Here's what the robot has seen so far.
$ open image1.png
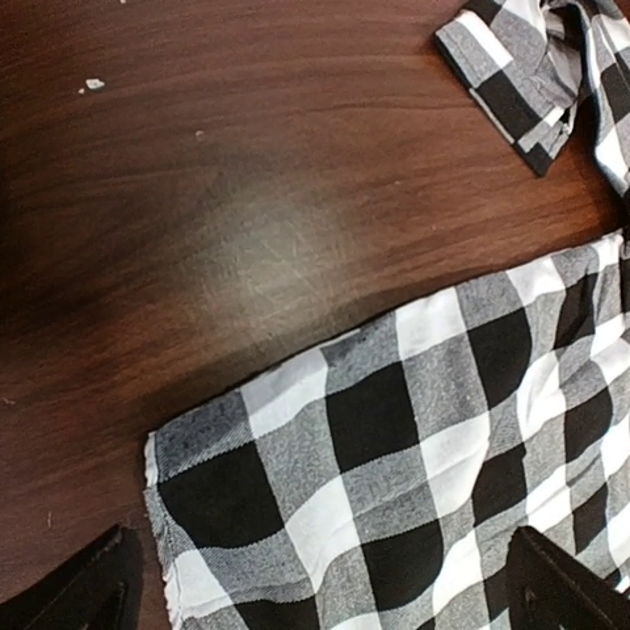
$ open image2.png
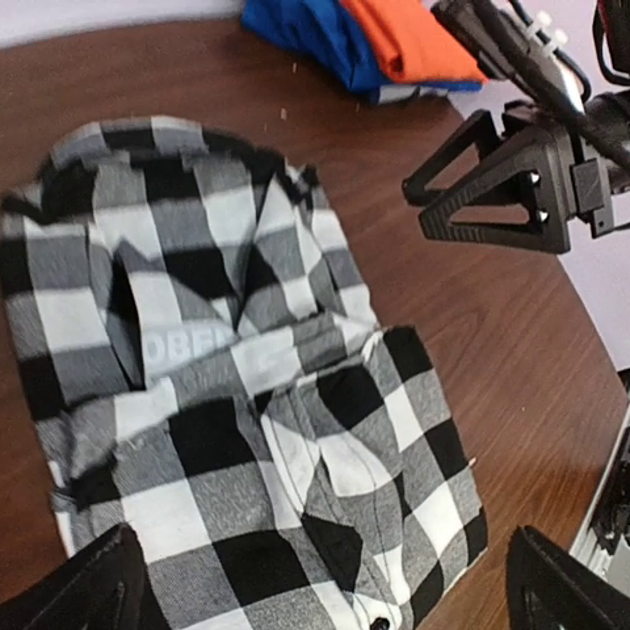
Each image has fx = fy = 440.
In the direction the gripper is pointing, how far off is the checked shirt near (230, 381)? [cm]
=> 14.4 centimetres
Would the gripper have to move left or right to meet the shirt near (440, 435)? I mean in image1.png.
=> Right
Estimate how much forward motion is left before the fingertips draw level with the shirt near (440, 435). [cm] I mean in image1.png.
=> 9.7 centimetres
